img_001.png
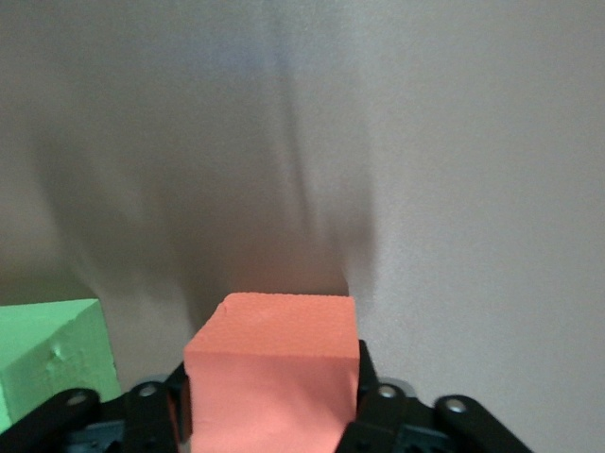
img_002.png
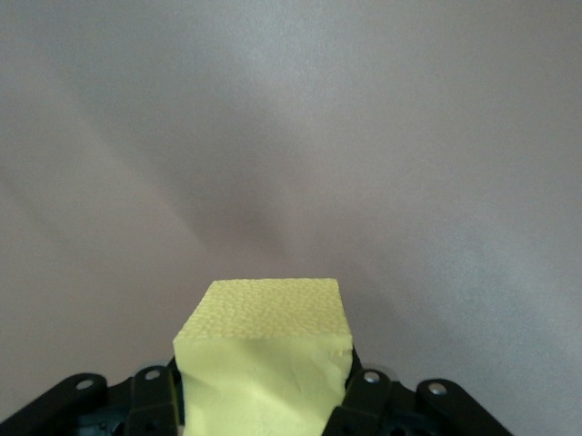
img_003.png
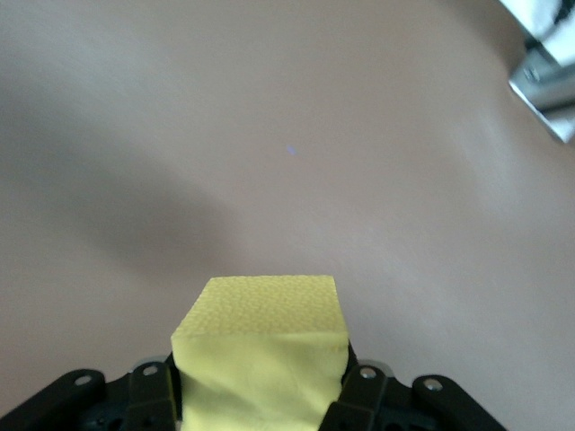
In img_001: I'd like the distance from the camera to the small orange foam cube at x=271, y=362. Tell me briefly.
12.1 cm.
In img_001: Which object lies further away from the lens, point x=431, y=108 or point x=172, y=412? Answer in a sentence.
Point x=431, y=108 is further.
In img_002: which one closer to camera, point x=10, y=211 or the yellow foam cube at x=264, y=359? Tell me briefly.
The yellow foam cube at x=264, y=359.
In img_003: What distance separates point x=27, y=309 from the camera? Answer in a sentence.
I'd say 28.2 cm.
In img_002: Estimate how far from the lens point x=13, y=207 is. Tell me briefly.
Close to 31.5 cm.
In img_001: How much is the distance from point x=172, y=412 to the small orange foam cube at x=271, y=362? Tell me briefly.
3.5 cm
